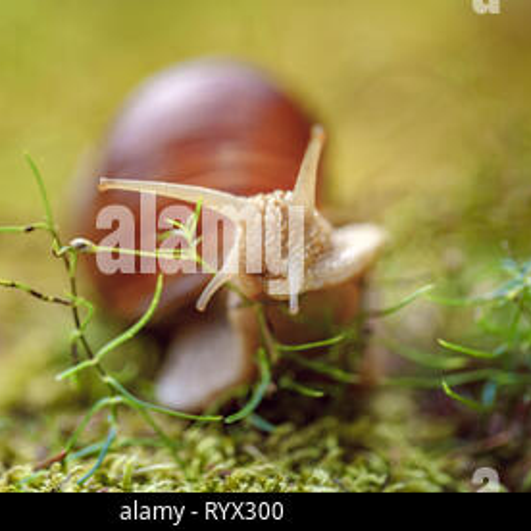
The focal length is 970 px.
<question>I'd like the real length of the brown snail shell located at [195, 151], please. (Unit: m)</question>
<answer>0.041 m.</answer>
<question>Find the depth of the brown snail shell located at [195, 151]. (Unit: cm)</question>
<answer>14.3 cm.</answer>
